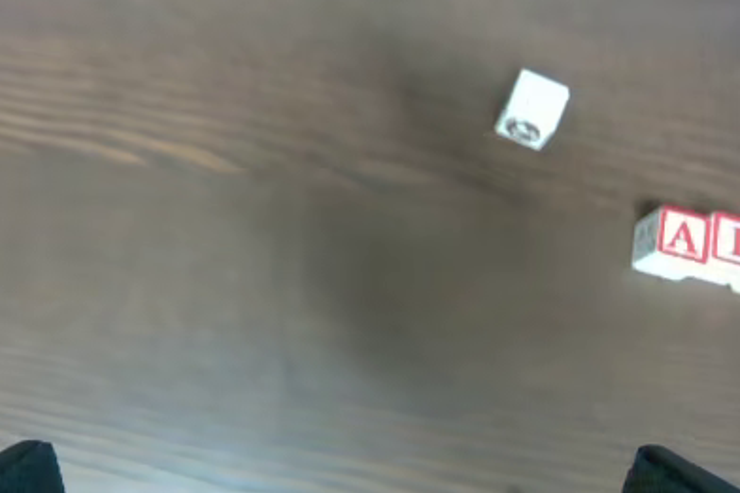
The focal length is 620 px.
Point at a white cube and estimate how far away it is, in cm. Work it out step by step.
Location: (531, 116)
Opposite edges: (518, 142), (548, 81)
Size in pixels = √((548 − 518)² + (142 − 81)²) = 68 px
Real size ≈ 4.0 cm
Distance = focal length × real size ÷ size in pixels = 620 × 4.0 ÷ 68 = 36.5 cm
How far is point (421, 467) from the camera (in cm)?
33.1
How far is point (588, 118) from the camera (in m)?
0.398
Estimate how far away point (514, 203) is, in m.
0.378
